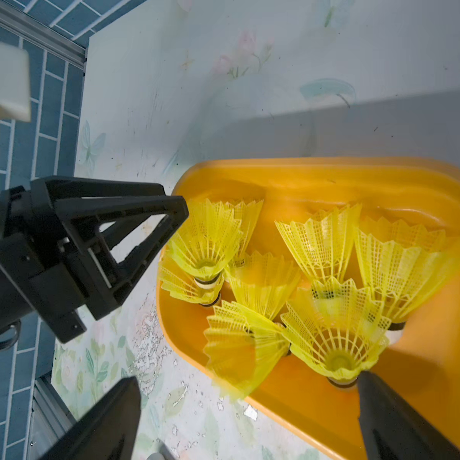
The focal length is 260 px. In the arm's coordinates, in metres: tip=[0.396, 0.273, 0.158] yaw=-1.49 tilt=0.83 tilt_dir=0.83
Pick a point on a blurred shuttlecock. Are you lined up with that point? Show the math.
Blurred shuttlecock: at (240, 351)
Where the gripper would land if lowered vertically: (330, 332)
Gap right in the picture: about -0.073 m
Gap up in the picture: about -0.023 m
Picture right, in the arm's axes = (cos(yaw), sin(yaw)) = (cos(-1.49), sin(-1.49)) = (0.081, -0.997)
Picture up, in the arm's axes = (-sin(yaw), cos(yaw)) = (0.997, 0.081)
Move = gap right * picture right + gap up * picture up = -0.073 * (0.081, -0.997) + (-0.023) * (0.997, 0.081) = (-0.029, 0.071) m
Target = tip + move = (0.396, 0.273) + (-0.029, 0.071) = (0.367, 0.344) m
Distance to move = sqrt((-0.029)^2 + 0.071^2) = 0.077 m
Lined up (within 0.02 m)? 0.077 >= 0.02, so no
